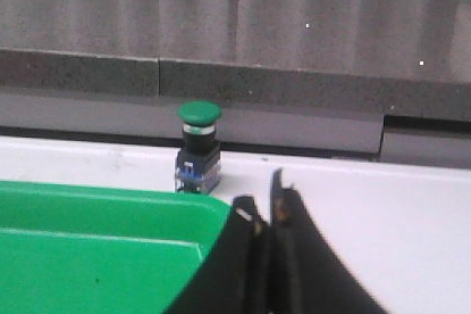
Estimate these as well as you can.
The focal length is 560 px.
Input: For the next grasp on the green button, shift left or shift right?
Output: Left!
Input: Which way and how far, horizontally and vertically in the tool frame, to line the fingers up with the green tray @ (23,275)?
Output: The gripper should go 16.3 centimeters to the left and 18.5 centimeters down.
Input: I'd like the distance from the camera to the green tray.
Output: 38.2 centimeters or so.
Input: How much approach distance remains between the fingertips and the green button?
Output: Around 33.4 centimeters forward.
